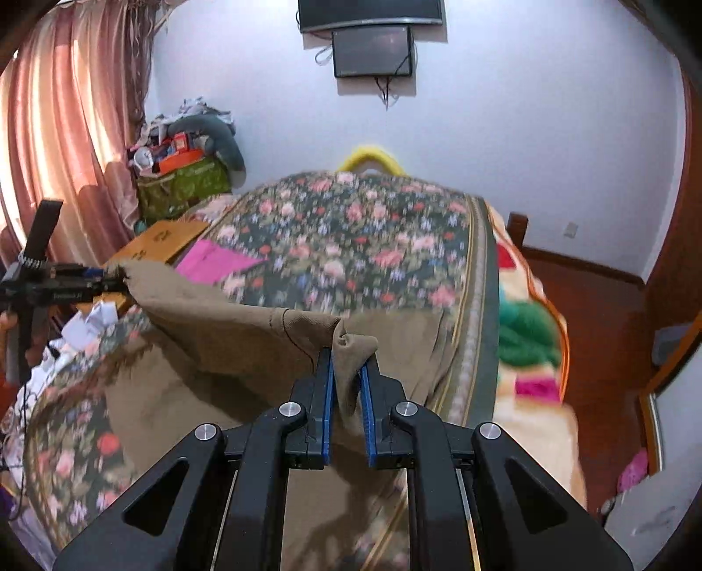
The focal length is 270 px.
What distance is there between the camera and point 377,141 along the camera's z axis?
130.7 cm

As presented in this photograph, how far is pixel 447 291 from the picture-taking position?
0.416 meters

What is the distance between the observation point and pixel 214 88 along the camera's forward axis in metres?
1.280

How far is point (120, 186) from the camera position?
51.10 inches

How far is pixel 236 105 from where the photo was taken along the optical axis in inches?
53.06

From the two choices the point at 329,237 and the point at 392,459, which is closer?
the point at 392,459

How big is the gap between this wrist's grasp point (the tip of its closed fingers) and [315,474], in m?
0.138

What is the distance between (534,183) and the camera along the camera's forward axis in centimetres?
113.4

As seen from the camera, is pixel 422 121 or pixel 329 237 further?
pixel 422 121

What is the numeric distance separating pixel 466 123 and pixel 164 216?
190.1 cm

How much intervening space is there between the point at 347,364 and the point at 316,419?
0.105 ft

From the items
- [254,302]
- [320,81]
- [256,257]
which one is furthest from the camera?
[320,81]

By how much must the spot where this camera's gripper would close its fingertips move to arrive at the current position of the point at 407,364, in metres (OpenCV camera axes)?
(0.069, 0.043, 0.153)

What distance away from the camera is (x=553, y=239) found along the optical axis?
4.187 ft

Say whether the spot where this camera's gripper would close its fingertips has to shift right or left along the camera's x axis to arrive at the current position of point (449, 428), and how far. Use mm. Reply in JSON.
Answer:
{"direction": "right", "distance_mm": 31}

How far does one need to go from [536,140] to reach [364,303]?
54.73 inches

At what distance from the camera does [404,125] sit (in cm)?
120.4

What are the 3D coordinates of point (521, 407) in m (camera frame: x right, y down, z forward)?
(0.179, 0.116, 0.210)

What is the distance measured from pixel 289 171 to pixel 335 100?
21.38 inches

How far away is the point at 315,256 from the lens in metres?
0.478

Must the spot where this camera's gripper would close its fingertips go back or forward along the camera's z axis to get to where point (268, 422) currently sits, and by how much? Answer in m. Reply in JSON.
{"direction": "back", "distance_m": 0.060}

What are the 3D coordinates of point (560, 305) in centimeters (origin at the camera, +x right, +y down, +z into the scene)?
(114.5, 7.5, 109.4)

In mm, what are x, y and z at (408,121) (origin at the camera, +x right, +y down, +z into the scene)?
(338, -882, 1183)

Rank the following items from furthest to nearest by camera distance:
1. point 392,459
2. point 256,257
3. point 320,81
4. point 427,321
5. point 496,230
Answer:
point 320,81 > point 256,257 > point 496,230 > point 427,321 > point 392,459

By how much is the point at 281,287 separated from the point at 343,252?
0.553 feet

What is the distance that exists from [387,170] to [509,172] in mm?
691

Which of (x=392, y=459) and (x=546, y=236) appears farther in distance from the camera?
(x=546, y=236)
